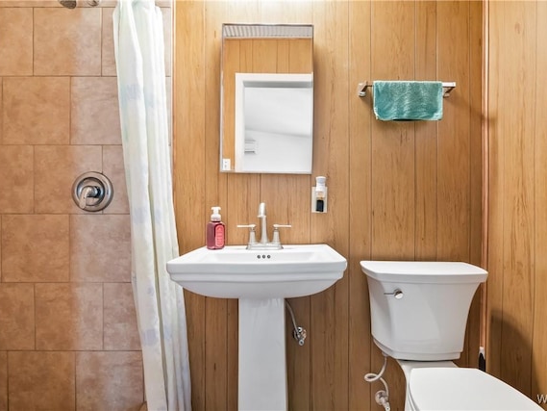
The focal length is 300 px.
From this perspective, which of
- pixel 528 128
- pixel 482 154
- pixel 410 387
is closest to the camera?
pixel 410 387

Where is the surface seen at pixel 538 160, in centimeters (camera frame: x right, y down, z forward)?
(100, -17, 111)

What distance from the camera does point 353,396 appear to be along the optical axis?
1445mm

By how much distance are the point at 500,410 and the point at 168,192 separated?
1368mm

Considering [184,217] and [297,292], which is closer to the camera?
[297,292]

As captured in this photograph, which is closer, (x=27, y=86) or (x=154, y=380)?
(x=154, y=380)

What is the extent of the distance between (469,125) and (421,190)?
0.39 m

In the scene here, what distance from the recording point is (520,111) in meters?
1.20

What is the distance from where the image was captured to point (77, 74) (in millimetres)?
1451

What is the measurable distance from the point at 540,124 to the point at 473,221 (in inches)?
20.2

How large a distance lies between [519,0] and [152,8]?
1526 millimetres

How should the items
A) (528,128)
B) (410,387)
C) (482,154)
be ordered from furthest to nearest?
(482,154) → (528,128) → (410,387)

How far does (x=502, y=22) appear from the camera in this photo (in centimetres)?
131

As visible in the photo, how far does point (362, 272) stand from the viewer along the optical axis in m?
1.45

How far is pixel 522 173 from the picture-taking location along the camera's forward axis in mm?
1190

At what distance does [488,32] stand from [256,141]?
1215 mm

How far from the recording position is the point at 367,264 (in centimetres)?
133

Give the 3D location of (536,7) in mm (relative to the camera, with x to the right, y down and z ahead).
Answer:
(1012, -760, 1130)

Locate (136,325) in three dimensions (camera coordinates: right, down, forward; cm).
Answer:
(-65, 57, 145)

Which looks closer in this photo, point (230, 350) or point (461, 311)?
point (461, 311)

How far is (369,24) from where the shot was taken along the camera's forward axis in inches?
56.9

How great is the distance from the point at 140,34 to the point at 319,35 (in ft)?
2.62

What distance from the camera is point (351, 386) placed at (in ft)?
4.74
